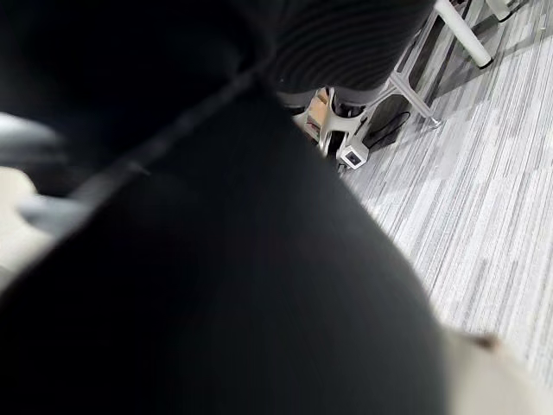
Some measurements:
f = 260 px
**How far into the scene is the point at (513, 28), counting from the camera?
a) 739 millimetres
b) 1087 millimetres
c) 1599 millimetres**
b)

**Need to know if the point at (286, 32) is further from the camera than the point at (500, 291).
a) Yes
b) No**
b)

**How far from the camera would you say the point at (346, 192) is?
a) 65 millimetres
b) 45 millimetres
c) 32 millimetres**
a)

